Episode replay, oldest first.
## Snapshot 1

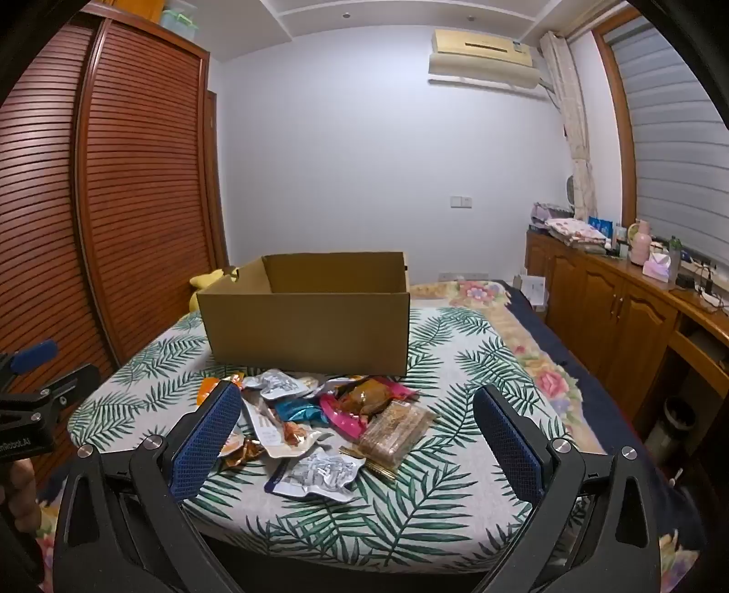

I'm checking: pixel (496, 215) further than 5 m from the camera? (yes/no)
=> No.
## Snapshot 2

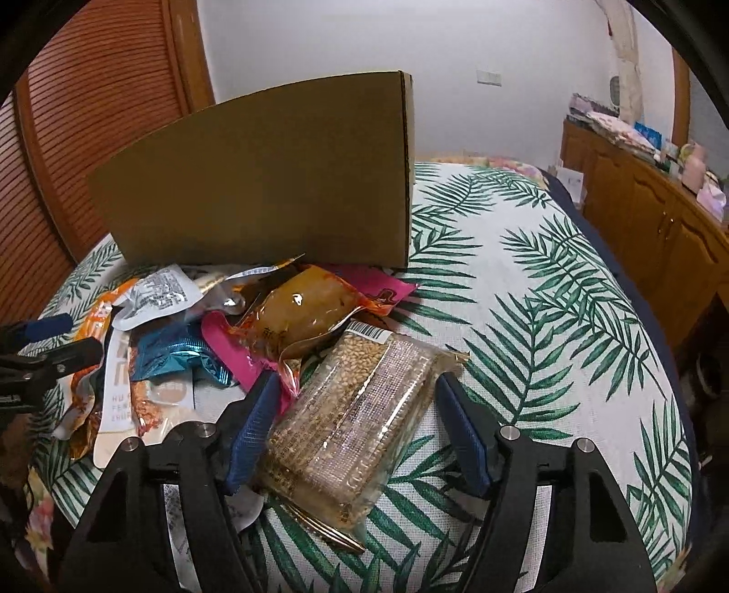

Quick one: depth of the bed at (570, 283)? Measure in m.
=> 0.16
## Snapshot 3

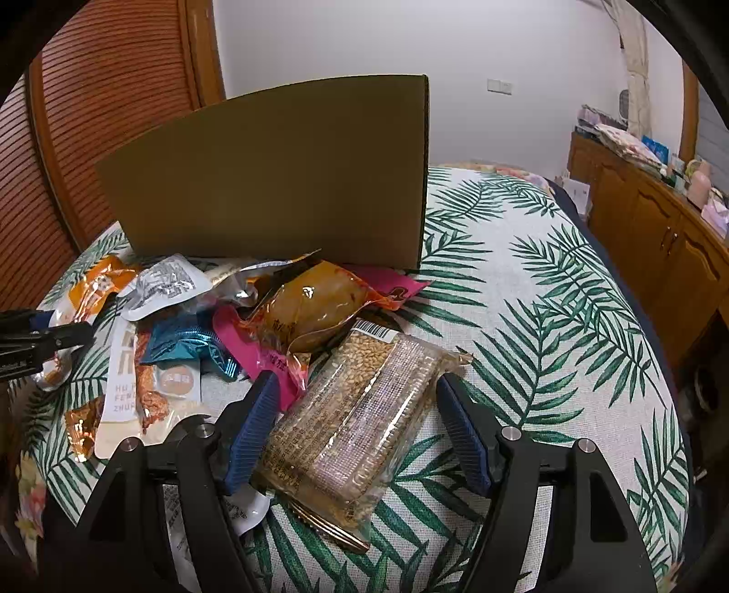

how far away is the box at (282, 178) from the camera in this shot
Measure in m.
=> 0.15
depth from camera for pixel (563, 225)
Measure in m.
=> 0.23
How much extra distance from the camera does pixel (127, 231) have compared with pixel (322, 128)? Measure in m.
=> 0.09
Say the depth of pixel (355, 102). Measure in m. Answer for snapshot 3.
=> 0.11
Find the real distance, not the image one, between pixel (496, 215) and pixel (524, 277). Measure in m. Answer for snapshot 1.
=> 0.53
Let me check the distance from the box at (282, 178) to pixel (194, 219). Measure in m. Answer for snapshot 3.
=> 0.09
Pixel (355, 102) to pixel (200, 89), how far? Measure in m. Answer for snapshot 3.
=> 1.24
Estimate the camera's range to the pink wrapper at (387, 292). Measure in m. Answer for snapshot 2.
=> 0.16
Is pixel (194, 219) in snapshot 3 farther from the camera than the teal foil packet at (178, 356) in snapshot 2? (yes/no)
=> Yes.
